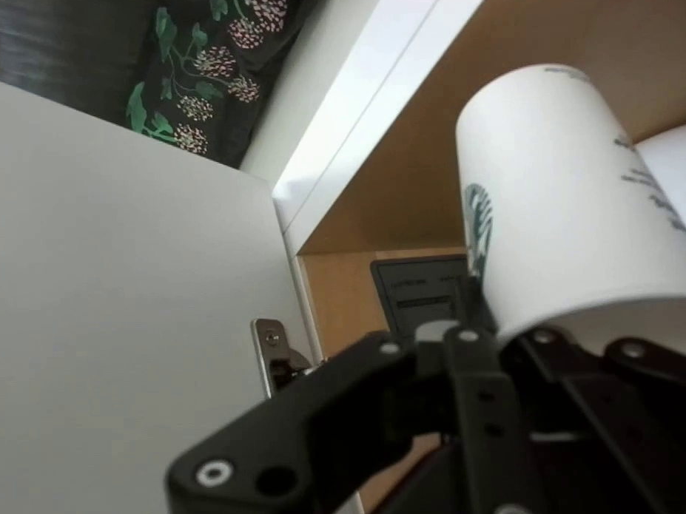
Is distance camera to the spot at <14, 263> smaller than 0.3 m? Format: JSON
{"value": true}
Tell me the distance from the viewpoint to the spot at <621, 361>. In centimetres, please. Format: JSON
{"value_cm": 11.4}
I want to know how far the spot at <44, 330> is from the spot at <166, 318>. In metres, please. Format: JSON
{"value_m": 0.048}
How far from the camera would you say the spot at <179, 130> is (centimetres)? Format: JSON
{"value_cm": 126.7}
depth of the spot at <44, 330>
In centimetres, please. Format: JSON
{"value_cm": 18.7}
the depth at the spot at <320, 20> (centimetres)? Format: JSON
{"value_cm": 103.4}
